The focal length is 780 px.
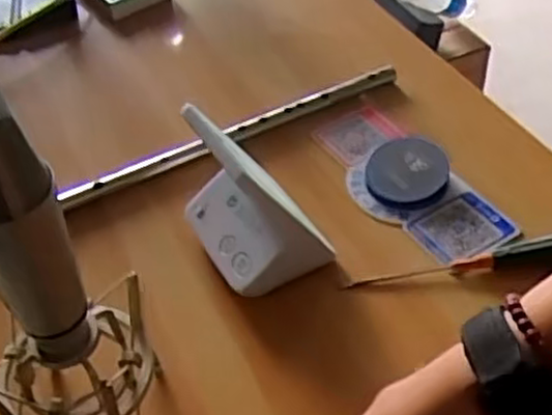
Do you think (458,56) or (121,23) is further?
(458,56)

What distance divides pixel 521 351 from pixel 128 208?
0.488 m

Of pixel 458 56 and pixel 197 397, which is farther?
pixel 458 56

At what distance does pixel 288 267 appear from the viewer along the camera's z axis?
0.640m

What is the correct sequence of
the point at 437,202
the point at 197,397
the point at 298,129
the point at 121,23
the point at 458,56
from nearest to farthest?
1. the point at 197,397
2. the point at 437,202
3. the point at 298,129
4. the point at 121,23
5. the point at 458,56

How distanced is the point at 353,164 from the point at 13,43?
0.456m

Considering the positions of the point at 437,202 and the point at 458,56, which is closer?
the point at 437,202

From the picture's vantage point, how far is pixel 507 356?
12.63 inches

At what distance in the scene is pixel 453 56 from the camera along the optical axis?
140.2cm

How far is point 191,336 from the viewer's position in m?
0.630

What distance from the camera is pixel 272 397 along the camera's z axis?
61.8 centimetres

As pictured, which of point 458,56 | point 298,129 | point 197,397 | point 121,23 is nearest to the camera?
point 197,397

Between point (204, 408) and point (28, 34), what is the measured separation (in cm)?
55.7

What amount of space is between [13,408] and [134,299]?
0.106m

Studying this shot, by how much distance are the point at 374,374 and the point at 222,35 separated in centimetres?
51.5

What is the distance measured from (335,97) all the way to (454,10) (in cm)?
65.9

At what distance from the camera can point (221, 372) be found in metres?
0.621

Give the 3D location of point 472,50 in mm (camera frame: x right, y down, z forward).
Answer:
(349, -279, 1379)

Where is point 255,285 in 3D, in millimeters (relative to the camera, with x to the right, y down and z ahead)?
(-17, 64, 638)

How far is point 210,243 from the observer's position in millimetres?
673

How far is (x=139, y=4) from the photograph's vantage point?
3.211 feet

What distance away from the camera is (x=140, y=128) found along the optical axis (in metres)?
0.870

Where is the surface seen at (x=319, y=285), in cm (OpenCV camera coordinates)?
(3.7, 6.7, 66.7)
